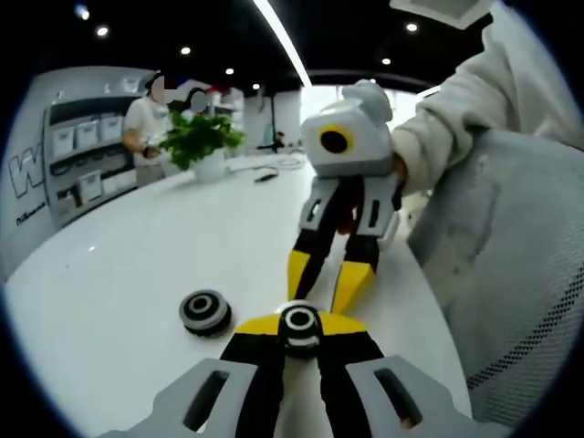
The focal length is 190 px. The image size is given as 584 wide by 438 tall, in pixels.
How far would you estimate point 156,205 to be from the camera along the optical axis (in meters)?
0.472

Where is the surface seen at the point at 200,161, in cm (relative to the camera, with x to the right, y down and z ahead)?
(-38.5, -24.9, 67.5)

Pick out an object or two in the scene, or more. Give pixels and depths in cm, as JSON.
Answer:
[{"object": "wheel", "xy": [299, 323], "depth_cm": 12.2}]

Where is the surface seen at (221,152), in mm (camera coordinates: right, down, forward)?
(-313, -292, 719)

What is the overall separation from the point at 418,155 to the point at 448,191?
7.4 centimetres

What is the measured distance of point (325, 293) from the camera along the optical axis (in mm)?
170

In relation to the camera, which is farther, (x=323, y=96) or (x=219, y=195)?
(x=323, y=96)

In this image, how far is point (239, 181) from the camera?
0.676 m

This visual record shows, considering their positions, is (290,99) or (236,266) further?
(290,99)

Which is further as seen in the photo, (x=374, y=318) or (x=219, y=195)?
(x=219, y=195)

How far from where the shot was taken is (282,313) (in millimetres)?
128

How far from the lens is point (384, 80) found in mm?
3724

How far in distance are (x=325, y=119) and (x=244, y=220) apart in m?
0.242

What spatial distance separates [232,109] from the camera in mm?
3769

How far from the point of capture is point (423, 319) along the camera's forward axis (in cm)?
12.4

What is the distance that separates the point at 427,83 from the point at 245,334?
18.204ft

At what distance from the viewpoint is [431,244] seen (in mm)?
222

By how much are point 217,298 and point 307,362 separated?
85 millimetres
